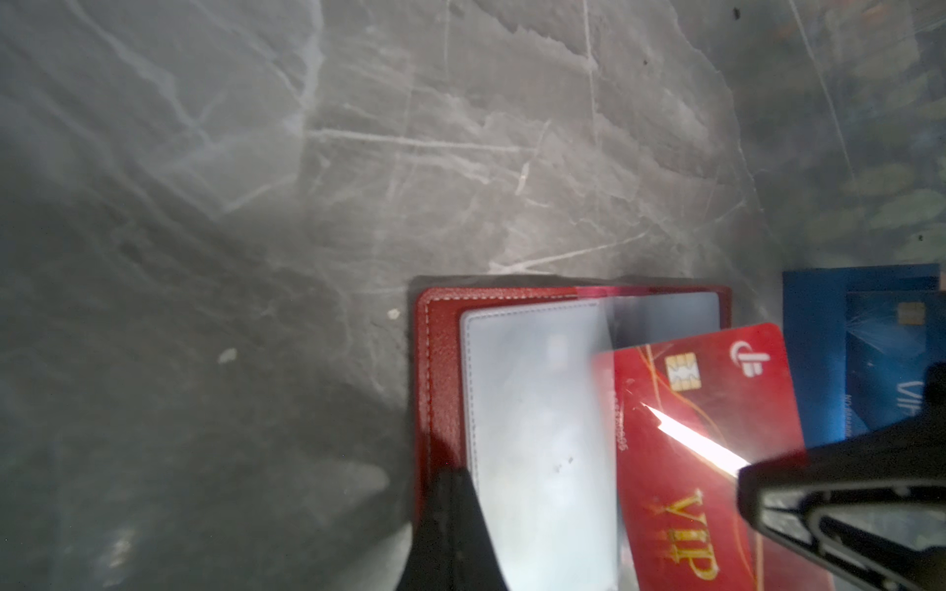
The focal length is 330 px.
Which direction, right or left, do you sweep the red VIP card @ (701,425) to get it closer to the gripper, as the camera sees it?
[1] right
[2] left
2
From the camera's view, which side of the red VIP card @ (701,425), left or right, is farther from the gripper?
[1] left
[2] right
2
